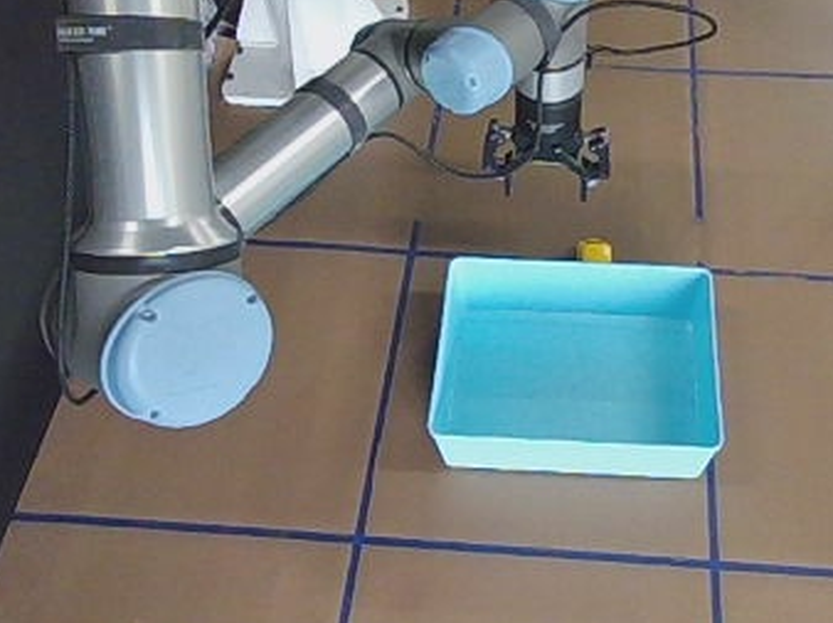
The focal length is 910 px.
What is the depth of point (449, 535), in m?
1.026
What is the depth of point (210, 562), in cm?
100.9
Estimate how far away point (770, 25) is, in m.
1.531
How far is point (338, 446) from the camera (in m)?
1.088
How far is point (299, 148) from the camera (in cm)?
84.3
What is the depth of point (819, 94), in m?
1.441
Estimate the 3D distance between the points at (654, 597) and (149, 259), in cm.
64.5
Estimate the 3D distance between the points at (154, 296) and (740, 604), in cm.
69.2
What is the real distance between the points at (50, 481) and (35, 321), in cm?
27.7
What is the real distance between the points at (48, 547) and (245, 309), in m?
0.571
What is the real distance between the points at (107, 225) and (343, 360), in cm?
54.8
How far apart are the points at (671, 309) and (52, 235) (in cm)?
85.6
